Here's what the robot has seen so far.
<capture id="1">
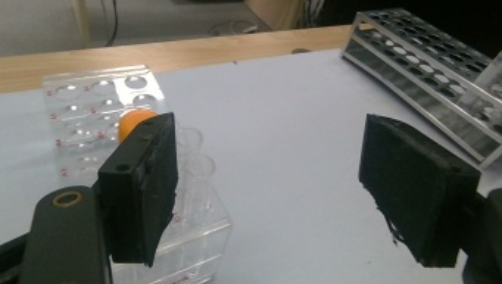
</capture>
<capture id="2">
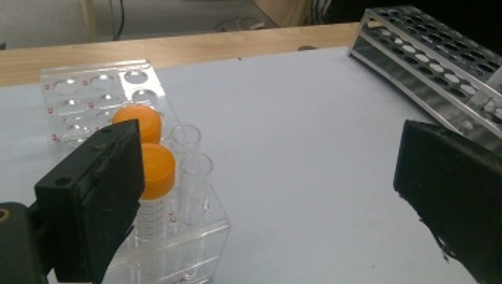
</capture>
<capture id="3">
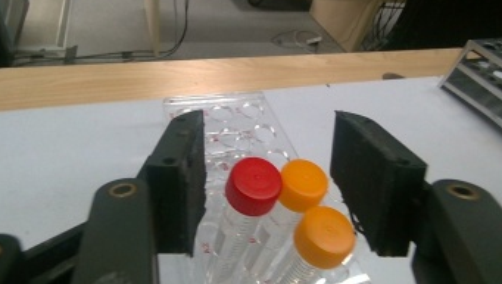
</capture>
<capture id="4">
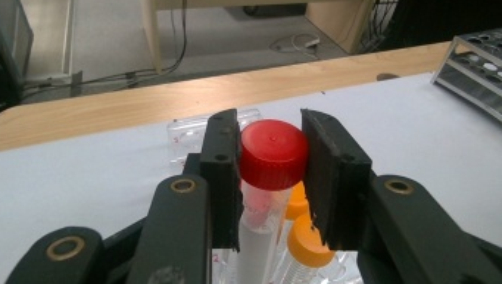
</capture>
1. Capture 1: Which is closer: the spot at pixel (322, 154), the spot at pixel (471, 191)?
spot at pixel (471, 191)
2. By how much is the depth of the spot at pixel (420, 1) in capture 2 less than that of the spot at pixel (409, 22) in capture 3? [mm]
251
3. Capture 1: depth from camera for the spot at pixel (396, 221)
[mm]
90
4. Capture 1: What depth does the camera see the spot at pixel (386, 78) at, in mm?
442
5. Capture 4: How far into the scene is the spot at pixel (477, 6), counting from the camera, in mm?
1139
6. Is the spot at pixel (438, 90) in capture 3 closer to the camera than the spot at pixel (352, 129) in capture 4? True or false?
false
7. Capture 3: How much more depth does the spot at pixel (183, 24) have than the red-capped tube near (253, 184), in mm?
1686
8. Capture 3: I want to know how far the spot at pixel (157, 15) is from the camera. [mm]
1464
